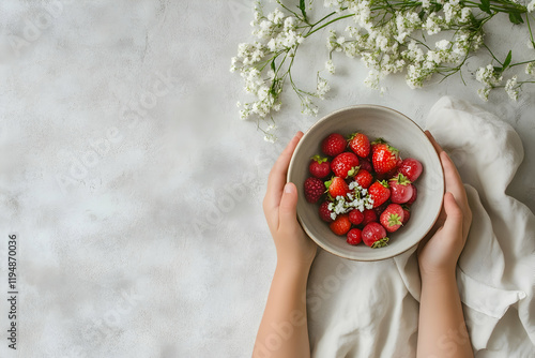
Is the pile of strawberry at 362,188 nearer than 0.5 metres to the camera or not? no
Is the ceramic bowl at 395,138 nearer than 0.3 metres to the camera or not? no
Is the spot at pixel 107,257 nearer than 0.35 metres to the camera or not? no
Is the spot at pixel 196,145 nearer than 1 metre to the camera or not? yes
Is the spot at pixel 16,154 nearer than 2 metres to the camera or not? yes
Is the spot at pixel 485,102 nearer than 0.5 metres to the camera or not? no
